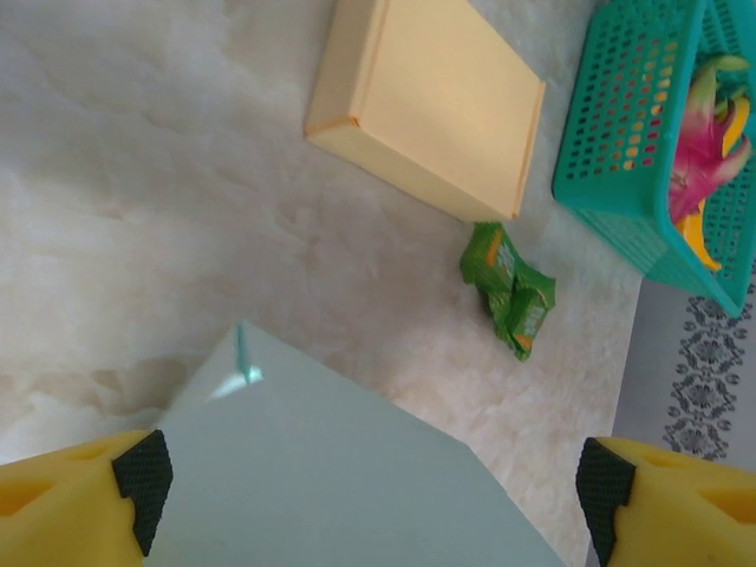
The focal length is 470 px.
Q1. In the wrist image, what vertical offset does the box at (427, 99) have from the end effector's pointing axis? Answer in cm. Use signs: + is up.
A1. 5.3

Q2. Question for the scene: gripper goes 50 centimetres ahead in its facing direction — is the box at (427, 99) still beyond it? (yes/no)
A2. No

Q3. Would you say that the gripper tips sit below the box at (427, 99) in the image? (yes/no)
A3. Yes

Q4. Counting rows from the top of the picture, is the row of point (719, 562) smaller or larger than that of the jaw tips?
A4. Larger

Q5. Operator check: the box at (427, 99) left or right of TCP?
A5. right

